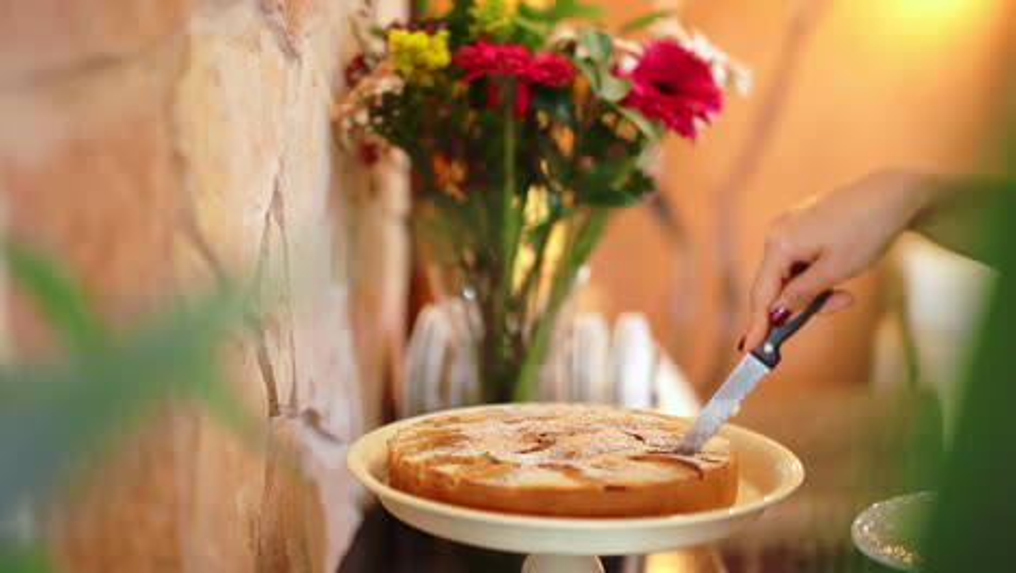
need width of the knife
(in mm)
Just about 18 millimetres.

How long is the pink flower seen at (x=511, y=68) from one end to the other? (in mm)
Maybe 102 millimetres.

Sanity check: how long is the round cake really? (in mm)
Looks like 231 millimetres.

